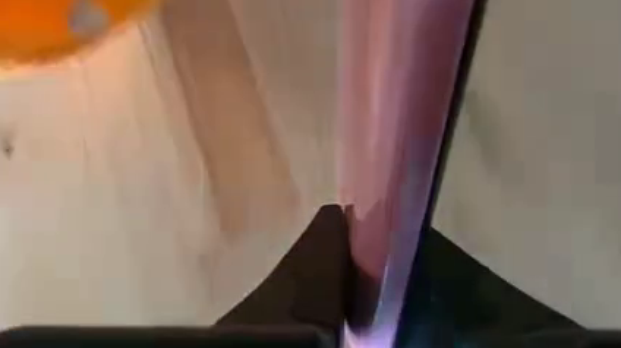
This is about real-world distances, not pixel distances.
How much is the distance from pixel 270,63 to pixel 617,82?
Around 0.128 m.
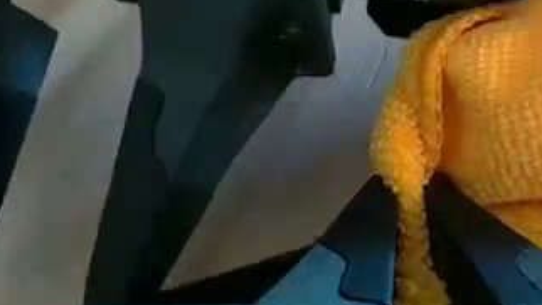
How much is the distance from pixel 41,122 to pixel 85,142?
Around 0.017 m.
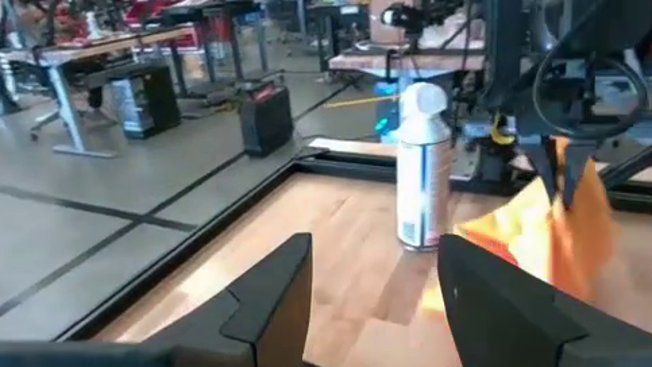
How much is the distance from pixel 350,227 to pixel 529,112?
Around 0.339 m.
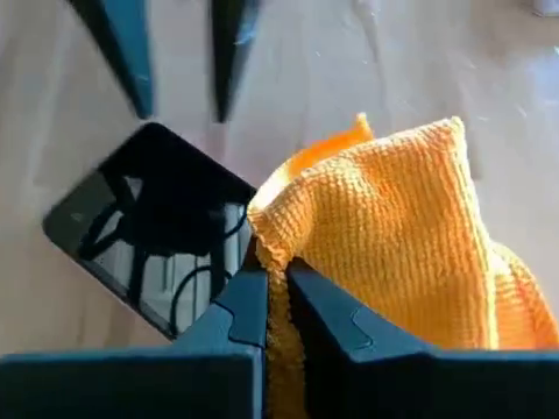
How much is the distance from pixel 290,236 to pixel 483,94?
Around 0.181 m.
